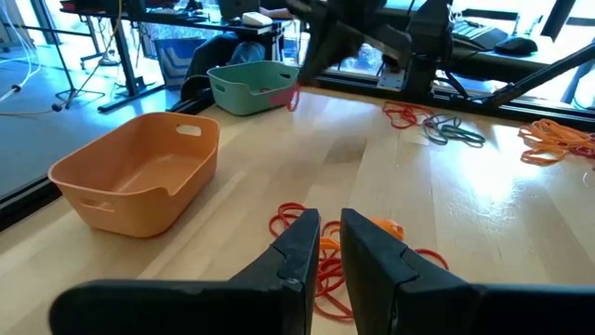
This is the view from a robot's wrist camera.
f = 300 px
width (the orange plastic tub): 0.152 meters
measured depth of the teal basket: 0.479 meters
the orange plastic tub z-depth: 0.336 meters
